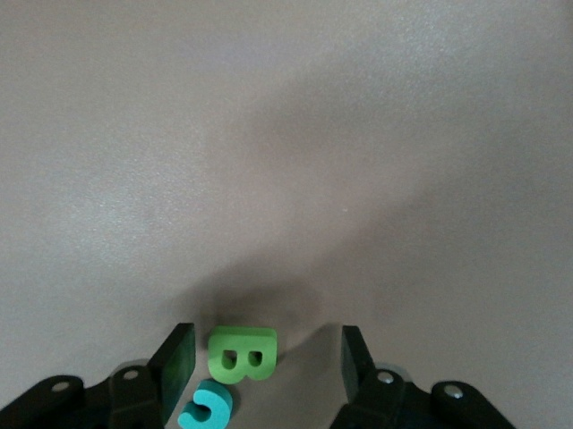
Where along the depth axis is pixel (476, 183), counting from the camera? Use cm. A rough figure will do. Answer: approximately 15 centimetres
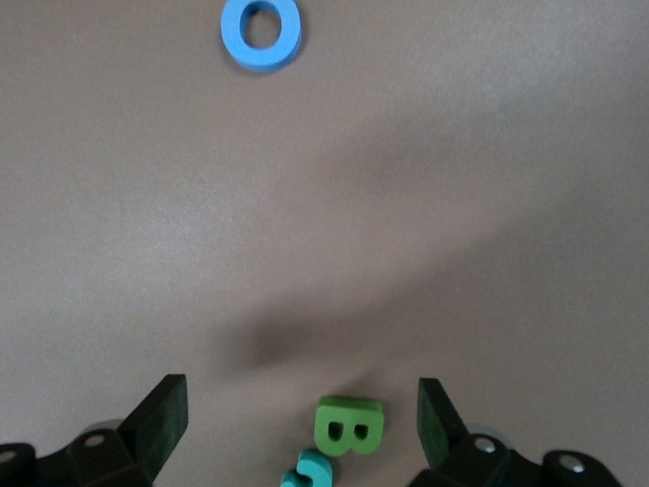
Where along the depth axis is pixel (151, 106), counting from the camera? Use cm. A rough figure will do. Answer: approximately 17 centimetres
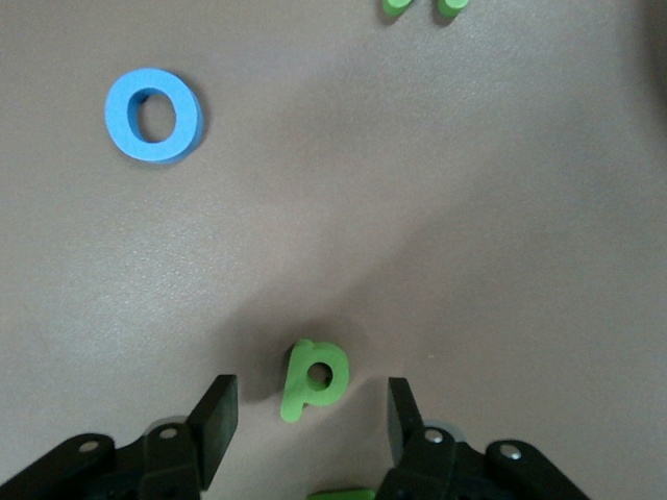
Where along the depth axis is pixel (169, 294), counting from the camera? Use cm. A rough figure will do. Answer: approximately 16 centimetres
